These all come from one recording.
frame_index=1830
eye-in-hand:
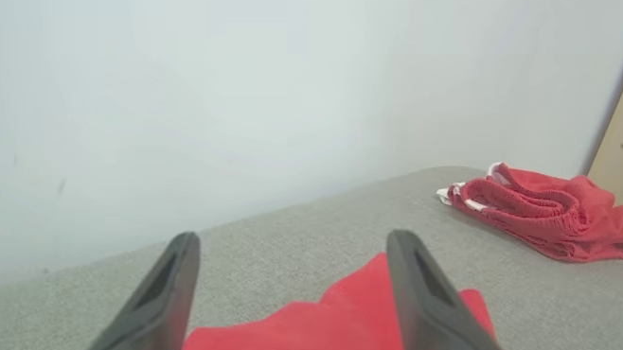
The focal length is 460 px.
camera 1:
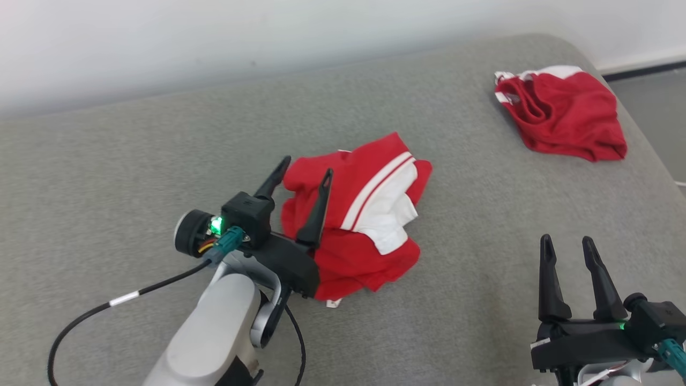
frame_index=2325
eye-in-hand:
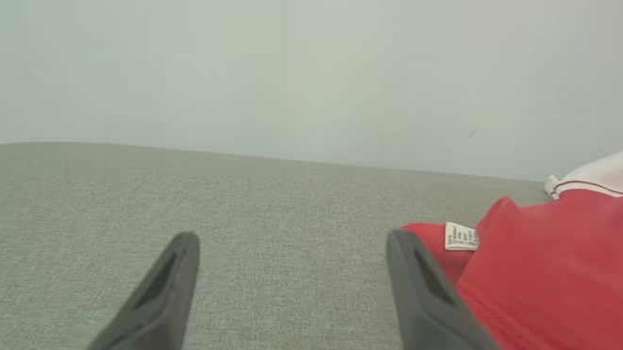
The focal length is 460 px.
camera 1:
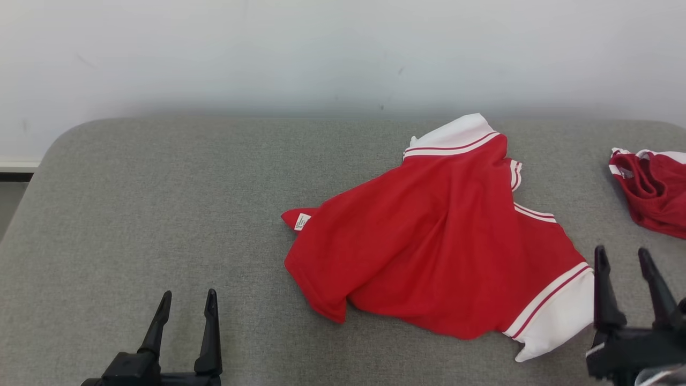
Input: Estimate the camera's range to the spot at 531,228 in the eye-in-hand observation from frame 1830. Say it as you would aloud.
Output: sixteen inches
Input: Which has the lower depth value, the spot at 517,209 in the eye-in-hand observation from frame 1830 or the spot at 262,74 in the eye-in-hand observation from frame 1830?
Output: the spot at 517,209 in the eye-in-hand observation from frame 1830
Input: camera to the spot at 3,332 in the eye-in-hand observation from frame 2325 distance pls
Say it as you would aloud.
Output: eight inches
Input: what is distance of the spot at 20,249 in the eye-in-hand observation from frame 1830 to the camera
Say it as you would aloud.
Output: seventeen inches
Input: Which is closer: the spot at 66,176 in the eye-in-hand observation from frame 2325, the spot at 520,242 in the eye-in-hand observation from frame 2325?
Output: the spot at 520,242 in the eye-in-hand observation from frame 2325
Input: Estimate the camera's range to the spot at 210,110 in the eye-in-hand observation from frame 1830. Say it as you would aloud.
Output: twenty inches
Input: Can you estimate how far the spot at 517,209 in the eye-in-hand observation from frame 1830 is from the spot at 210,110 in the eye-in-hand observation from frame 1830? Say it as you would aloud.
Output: thirteen inches
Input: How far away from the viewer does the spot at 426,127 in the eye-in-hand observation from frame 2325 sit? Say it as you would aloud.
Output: twenty-five inches
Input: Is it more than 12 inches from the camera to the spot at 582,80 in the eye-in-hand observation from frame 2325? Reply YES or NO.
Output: YES
